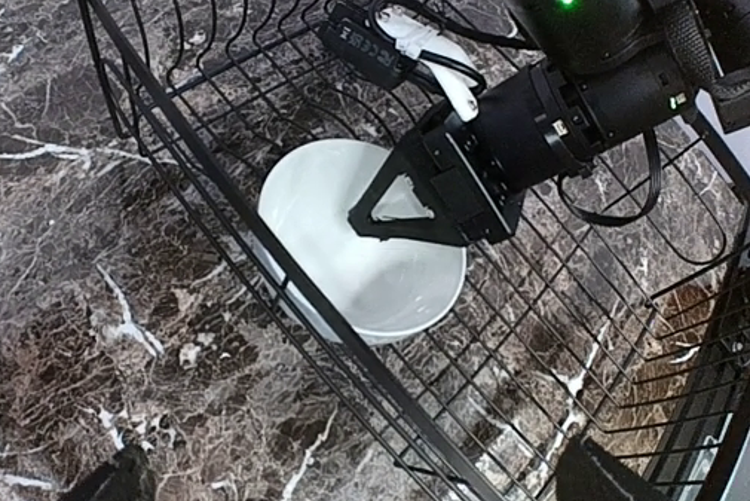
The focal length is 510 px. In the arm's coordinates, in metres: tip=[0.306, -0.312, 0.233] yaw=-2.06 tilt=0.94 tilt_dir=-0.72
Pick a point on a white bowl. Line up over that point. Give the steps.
White bowl: at (392, 287)
Spot straight below the gripper: (245, 458)
Error right in the picture ≈ 0.074 m
Error up in the picture ≈ 0.098 m
Picture right, in the arm's axes = (cos(yaw), sin(yaw)) = (cos(-2.06), sin(-2.06)) = (-0.470, -0.883)
Picture up, in the arm's axes = (-sin(yaw), cos(yaw)) = (0.883, -0.470)
Move = error right · picture right + error up · picture up = 0.074 · (-0.470, -0.883) + 0.098 · (0.883, -0.470) = (0.052, -0.111) m
Goal = tip + move = (0.306, -0.312) + (0.052, -0.111) = (0.358, -0.423) m
Length of the move = √(0.052² + (-0.111)²) = 0.123 m
Lined up before the move (within 0.02 m)? 0.123 ≥ 0.02, so no
